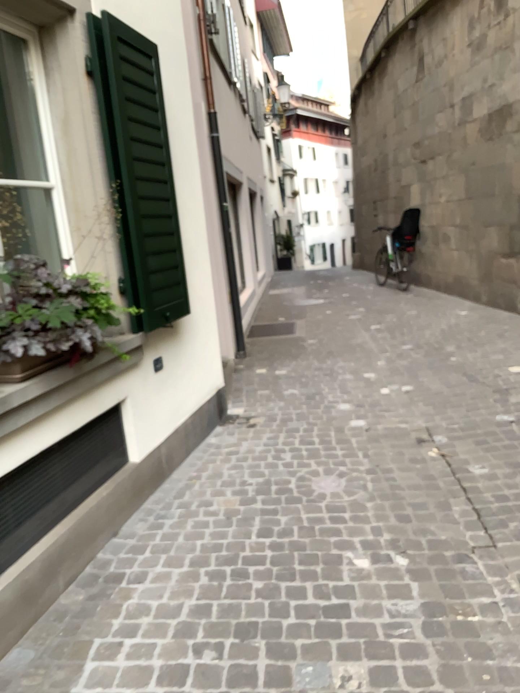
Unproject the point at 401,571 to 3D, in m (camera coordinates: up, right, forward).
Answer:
(-0.93, 0.57, 2.40)

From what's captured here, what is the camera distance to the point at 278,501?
9.90 feet

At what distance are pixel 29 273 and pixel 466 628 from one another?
207 centimetres

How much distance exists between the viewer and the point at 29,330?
214 centimetres

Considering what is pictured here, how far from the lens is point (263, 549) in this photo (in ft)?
8.50

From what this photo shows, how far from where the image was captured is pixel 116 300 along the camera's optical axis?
2.84 m

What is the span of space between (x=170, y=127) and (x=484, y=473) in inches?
110

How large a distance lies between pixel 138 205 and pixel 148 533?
1614 millimetres

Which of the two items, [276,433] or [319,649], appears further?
[276,433]

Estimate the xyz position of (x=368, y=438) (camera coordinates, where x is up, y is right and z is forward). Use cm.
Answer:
(-61, 69, 378)

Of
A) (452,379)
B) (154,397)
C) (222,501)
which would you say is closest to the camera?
(222,501)

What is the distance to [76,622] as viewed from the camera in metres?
2.19

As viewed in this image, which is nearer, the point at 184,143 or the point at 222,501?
the point at 222,501

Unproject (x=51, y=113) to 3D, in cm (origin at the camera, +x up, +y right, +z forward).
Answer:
(108, -98, 273)

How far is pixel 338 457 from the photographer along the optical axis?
11.5 ft

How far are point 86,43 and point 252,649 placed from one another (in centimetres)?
268

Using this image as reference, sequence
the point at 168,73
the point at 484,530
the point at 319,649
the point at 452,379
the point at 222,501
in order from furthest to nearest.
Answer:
the point at 452,379, the point at 168,73, the point at 222,501, the point at 484,530, the point at 319,649

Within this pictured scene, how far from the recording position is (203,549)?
261 centimetres

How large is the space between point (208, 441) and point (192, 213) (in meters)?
1.52

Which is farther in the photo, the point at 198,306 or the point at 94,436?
the point at 198,306

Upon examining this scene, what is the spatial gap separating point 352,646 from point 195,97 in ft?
11.6

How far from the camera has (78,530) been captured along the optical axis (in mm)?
2537

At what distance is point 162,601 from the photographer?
2.28 meters
